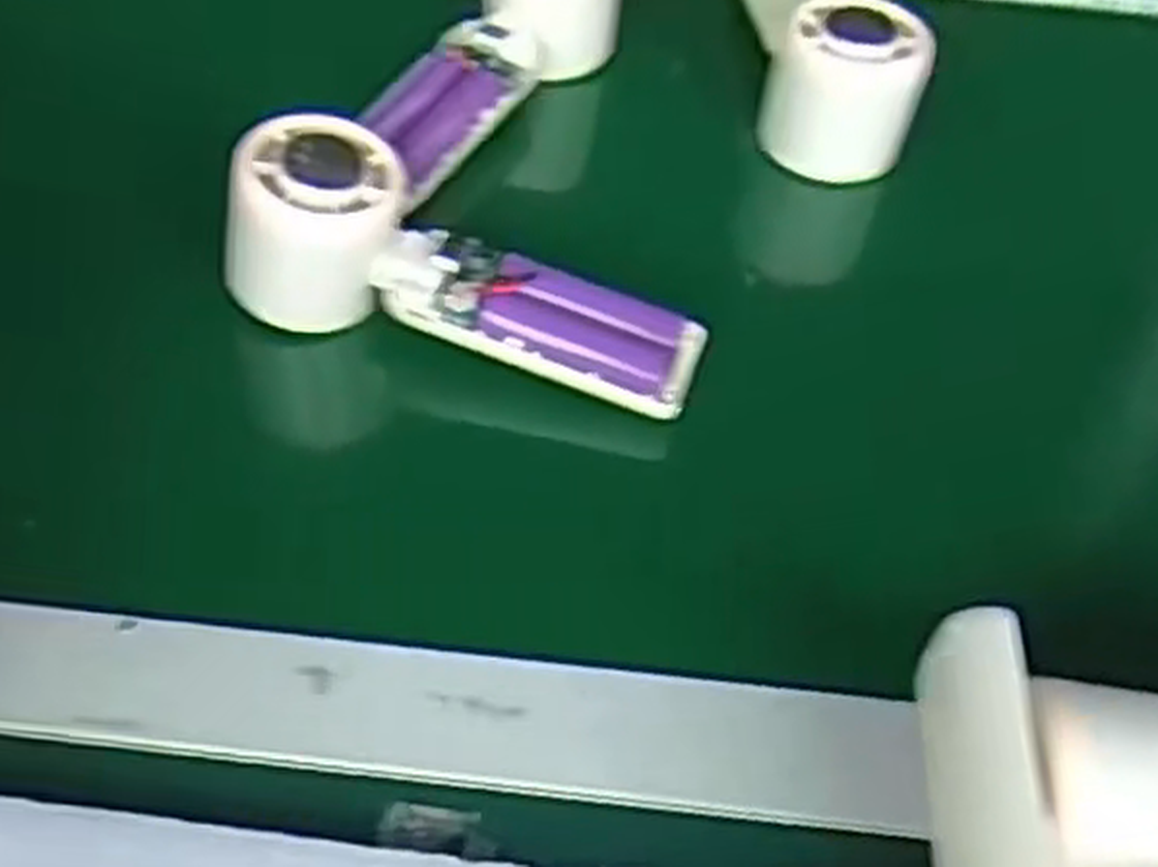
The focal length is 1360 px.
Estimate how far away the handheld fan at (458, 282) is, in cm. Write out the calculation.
Edge pixels: (226, 215), (706, 330)
Real span ≈ 17.0 cm
Span in the image = √((706 - 226)² + (330 - 215)²) = 494 px
Distance from the camera = focal length × real span / span in the image = 1360 × 17.0 / 494 = 46.8 cm
